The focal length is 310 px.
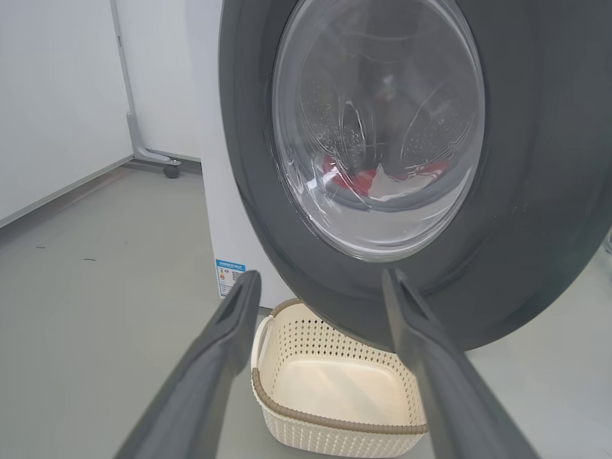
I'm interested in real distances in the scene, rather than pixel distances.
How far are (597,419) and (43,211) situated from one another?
1473mm

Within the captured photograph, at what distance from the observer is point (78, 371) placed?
550 mm

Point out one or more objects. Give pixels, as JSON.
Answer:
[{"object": "clothes", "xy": [368, 182]}]

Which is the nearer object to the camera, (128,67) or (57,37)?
(57,37)

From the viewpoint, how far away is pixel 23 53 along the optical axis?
747 millimetres

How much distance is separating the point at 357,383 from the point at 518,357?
0.361 meters

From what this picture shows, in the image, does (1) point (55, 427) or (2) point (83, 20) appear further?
(2) point (83, 20)

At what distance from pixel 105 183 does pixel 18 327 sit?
679mm

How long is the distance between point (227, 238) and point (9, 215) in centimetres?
68.5

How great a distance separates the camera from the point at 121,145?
1.148 metres

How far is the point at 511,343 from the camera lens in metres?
0.663

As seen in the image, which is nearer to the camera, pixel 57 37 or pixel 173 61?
pixel 57 37

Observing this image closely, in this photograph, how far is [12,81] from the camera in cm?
74.3

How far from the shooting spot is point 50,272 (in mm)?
755

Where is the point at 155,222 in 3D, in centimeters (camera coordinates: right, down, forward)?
(-45.8, -2.0, 96.7)

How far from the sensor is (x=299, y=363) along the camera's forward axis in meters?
0.577

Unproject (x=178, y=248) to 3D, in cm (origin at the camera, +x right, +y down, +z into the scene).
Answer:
(-34.4, 5.5, 85.9)

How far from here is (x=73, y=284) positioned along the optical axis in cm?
73.2
